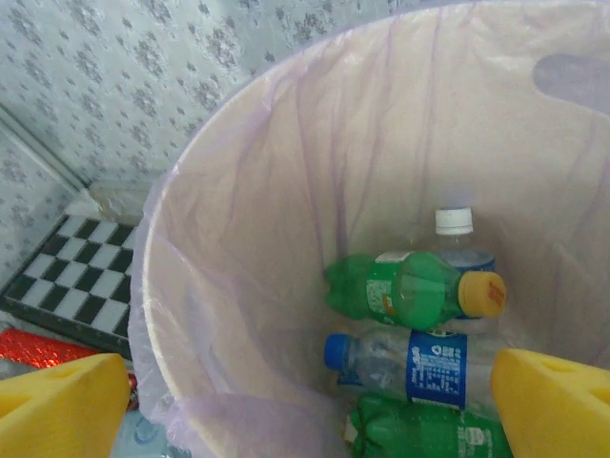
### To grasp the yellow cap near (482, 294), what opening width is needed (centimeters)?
3.0 cm.

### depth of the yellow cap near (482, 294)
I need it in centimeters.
24.0 cm.

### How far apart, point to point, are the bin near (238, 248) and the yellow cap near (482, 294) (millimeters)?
161 mm.

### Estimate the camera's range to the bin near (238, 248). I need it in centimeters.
24.3 cm.

